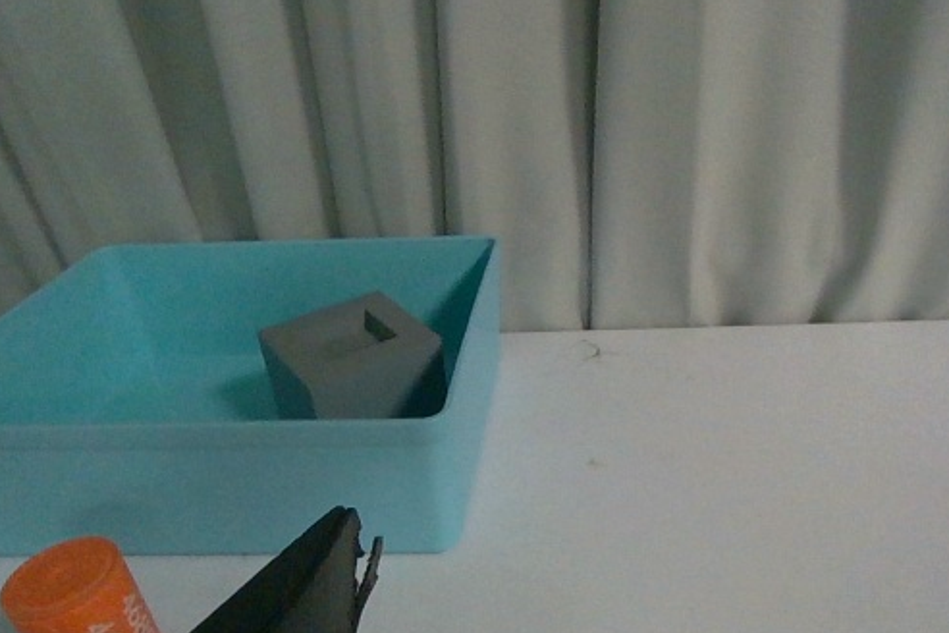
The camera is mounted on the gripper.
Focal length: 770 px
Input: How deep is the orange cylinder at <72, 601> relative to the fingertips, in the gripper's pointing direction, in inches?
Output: about 5.9 inches
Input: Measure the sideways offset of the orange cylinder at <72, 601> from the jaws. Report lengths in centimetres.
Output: 22.5 centimetres left
